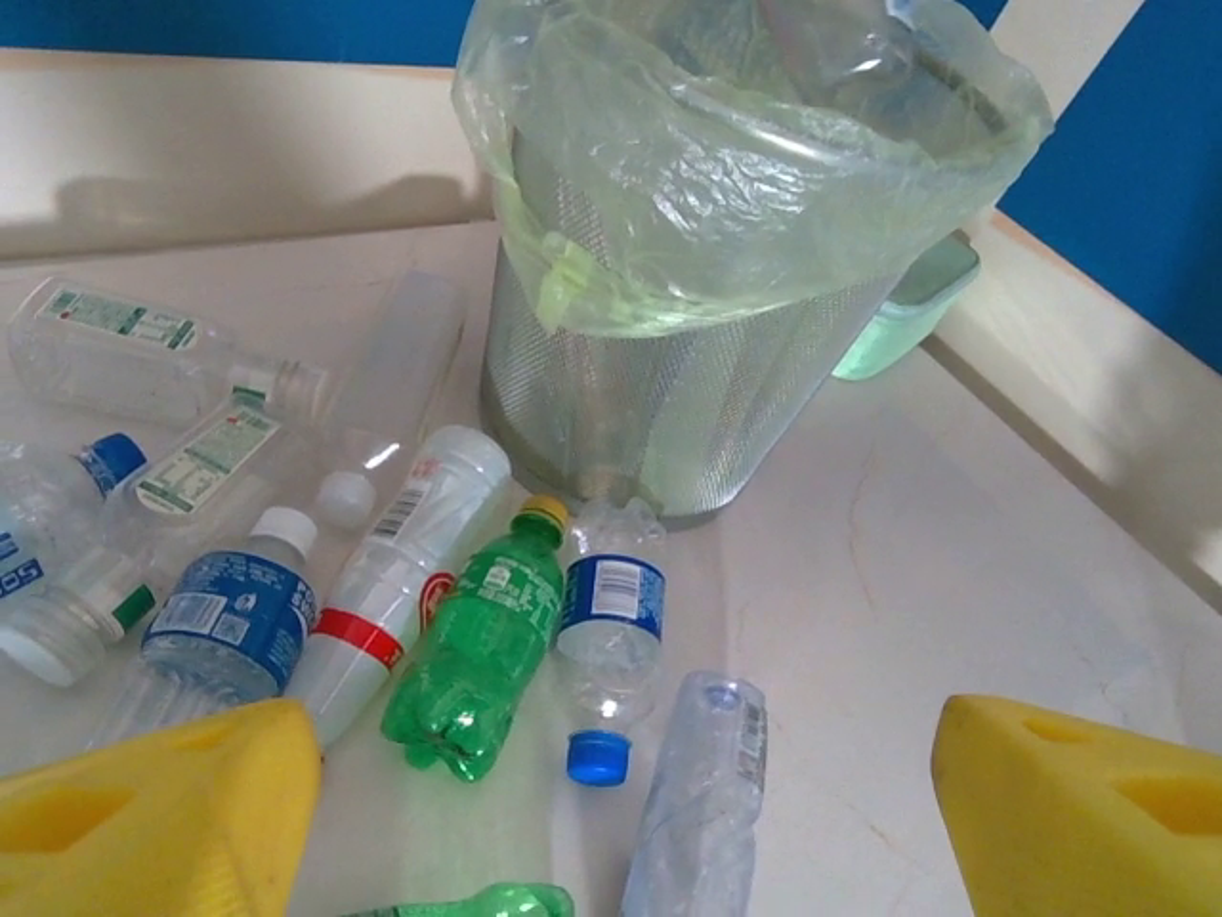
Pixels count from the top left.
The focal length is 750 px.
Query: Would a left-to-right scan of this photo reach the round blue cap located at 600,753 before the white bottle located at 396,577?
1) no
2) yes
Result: 1) no
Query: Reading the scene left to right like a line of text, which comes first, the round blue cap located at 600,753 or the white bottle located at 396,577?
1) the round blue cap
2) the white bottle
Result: 2) the white bottle
